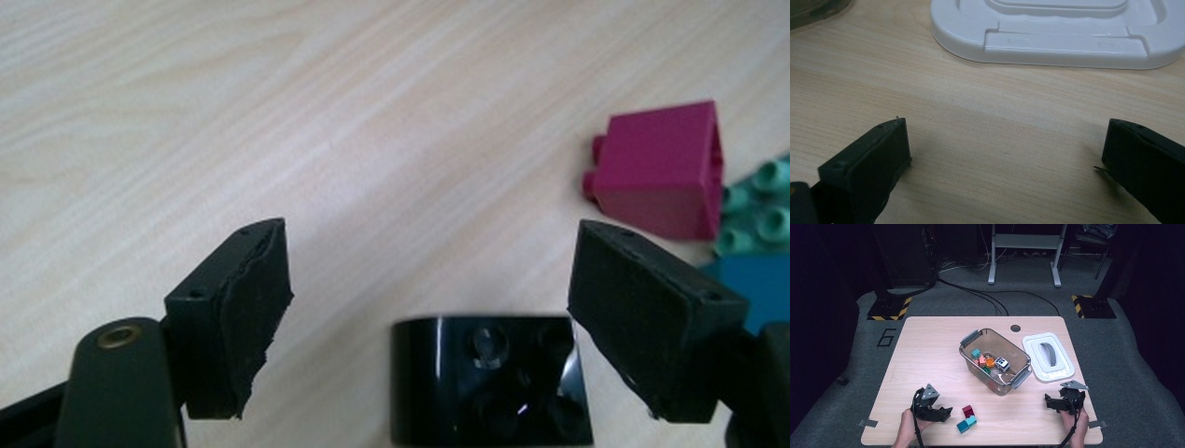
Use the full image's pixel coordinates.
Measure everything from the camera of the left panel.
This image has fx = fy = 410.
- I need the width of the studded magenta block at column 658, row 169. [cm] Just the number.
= 4.5
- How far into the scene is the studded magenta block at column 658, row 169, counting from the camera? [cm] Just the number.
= 11.9
